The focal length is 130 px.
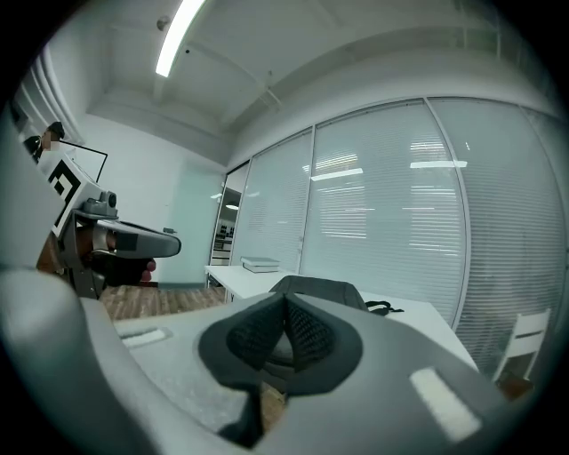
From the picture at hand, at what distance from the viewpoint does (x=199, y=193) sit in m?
2.227

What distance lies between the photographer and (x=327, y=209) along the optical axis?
0.997 metres

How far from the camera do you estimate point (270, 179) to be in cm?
154.3

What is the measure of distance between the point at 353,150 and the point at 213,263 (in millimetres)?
2906

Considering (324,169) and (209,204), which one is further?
(209,204)

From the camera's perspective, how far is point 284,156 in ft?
4.839

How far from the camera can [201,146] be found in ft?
7.139

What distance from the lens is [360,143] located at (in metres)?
0.900

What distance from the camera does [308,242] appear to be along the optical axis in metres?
1.048

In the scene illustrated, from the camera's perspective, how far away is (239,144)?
246.4 cm

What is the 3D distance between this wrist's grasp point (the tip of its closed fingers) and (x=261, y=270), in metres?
0.840

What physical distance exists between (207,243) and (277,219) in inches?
70.35

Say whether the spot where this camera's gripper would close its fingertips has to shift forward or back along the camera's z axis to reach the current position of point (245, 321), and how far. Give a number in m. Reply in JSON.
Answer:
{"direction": "back", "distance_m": 0.043}

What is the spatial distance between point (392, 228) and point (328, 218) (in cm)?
44.5

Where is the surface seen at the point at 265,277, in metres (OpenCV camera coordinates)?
(-0.119, 0.308, 0.782)

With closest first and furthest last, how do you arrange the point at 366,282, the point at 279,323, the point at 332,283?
the point at 279,323, the point at 332,283, the point at 366,282

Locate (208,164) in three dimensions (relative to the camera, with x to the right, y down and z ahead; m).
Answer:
(-1.522, -1.244, 2.317)

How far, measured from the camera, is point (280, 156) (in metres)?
1.529

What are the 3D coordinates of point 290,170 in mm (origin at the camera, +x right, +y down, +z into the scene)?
(56, -609, 1362)

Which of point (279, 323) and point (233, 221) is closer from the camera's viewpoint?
point (279, 323)

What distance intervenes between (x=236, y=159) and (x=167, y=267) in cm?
233.0

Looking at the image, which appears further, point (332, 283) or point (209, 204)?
point (209, 204)

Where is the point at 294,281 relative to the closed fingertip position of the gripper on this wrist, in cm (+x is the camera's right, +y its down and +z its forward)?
(4.9, 18.0, 44.8)

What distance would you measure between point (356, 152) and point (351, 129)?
0.946ft

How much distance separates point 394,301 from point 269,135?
2304 mm

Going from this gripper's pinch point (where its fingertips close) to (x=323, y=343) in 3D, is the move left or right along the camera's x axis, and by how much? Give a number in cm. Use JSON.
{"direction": "right", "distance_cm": 2.6}

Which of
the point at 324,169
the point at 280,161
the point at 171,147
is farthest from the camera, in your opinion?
the point at 171,147
